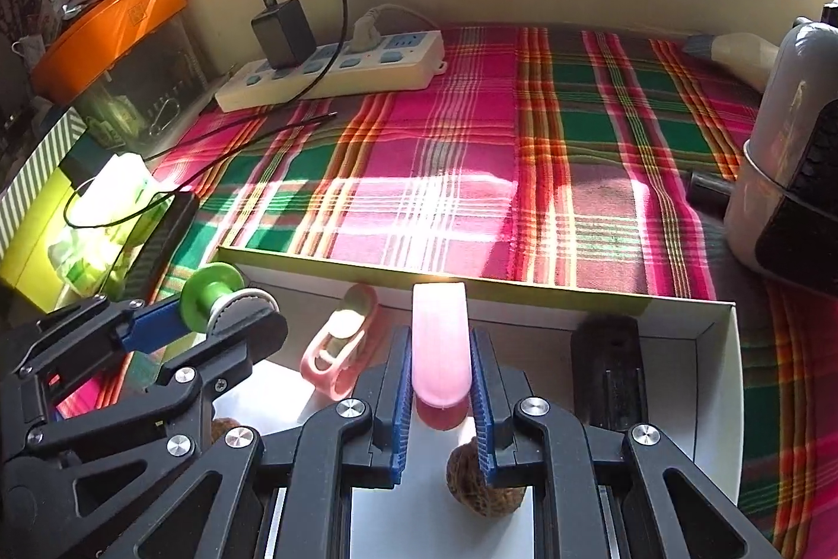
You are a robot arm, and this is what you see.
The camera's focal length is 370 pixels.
Suppose the pink strip leans over sideways onto the black lighter. Which side of the pink strip should be propped, left or right, camera's view?
right
Hit the black lighter sideways toward the nearest side edge of the frame. Which way is that, right or left?
right
